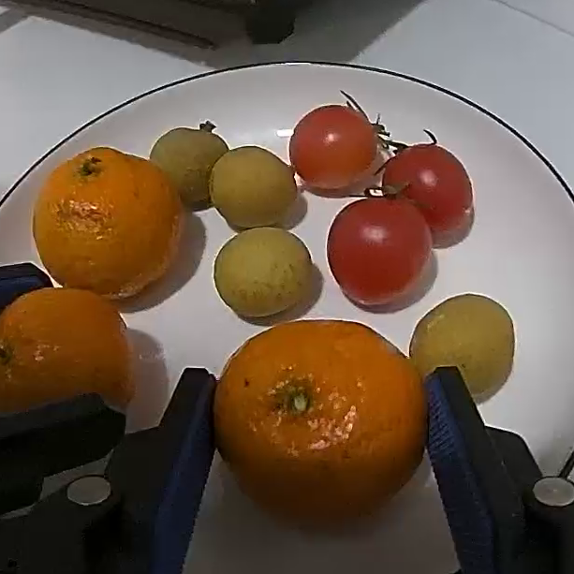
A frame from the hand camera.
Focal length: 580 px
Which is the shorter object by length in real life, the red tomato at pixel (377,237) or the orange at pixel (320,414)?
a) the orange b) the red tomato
b
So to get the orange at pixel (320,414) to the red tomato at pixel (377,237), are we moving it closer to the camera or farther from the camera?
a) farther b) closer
a
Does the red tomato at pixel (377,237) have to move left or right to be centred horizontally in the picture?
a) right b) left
b
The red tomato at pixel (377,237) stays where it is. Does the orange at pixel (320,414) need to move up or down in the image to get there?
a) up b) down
a
